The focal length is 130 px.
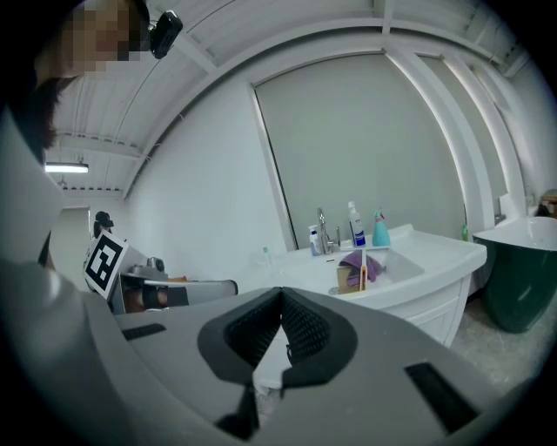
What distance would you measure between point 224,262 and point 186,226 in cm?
62.5

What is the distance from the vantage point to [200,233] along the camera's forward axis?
1140mm

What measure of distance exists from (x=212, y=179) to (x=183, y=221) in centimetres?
63.2

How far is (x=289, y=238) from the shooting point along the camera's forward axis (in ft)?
3.16

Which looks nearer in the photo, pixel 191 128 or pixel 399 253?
pixel 399 253

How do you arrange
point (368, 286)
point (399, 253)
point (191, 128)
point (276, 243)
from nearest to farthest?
point (399, 253) < point (368, 286) < point (276, 243) < point (191, 128)

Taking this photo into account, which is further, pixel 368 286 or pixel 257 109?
pixel 257 109

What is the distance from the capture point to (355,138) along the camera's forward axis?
811 millimetres

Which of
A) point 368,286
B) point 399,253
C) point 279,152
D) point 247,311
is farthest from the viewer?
point 279,152

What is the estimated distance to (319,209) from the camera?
0.61 metres

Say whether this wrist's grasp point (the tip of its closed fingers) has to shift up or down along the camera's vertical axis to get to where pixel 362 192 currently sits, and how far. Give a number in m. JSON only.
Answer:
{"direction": "up", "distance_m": 0.258}

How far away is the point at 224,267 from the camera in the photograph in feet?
3.46

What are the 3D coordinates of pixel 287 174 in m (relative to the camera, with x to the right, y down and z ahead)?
(0.058, -0.374, 1.006)

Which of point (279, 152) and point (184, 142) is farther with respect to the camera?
point (184, 142)

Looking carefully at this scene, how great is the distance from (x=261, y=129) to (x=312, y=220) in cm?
87.6

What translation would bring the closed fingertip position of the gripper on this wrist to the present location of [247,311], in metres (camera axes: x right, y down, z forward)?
(-0.010, -0.005, -0.045)

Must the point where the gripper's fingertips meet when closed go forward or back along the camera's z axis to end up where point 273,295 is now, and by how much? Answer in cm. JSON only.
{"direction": "back", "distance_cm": 1.9}

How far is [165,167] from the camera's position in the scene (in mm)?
1391

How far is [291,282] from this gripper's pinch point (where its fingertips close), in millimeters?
656

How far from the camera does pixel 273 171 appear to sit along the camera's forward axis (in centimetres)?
101.0

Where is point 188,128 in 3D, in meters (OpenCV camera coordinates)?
(-1.111, -1.130, 1.198)

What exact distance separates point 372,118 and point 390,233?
89.0 centimetres

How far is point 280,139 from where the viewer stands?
3.300 feet

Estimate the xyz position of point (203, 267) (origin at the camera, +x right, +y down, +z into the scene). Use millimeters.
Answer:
(-772, 461, 1169)

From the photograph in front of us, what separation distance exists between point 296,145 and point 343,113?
0.48 meters

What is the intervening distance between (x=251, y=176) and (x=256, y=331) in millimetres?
948

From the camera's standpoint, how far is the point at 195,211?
115.2cm
